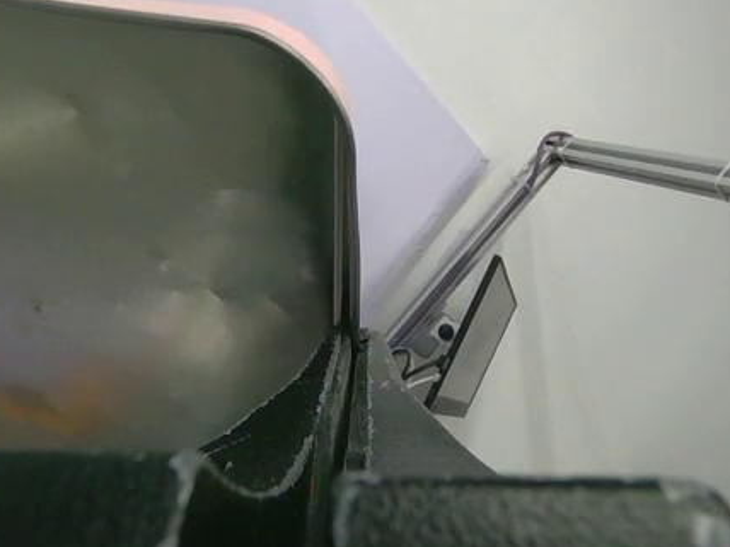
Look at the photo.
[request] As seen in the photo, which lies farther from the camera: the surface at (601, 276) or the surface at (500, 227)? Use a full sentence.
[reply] In this photo, of the surface at (601, 276) and the surface at (500, 227), the more distant one is the surface at (601, 276).
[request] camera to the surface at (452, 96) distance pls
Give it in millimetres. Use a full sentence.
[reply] Measured from the camera, the surface at (452, 96) is 1010 mm away.
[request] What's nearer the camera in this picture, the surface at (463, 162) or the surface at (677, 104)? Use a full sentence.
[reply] In the comparison between the surface at (463, 162) and the surface at (677, 104), the closer to the camera is the surface at (463, 162).
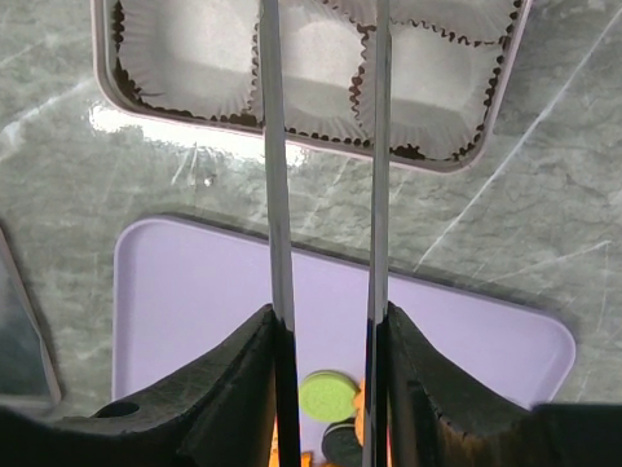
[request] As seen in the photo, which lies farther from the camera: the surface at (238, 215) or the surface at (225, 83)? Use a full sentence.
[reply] In this photo, of the surface at (238, 215) and the surface at (225, 83), the more distant one is the surface at (238, 215).
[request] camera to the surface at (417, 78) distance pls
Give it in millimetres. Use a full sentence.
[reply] Measured from the camera, the surface at (417, 78) is 264 mm away.
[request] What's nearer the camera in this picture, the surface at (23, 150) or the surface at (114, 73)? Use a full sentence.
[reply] In the comparison between the surface at (23, 150) and the surface at (114, 73), the closer to the camera is the surface at (114, 73).
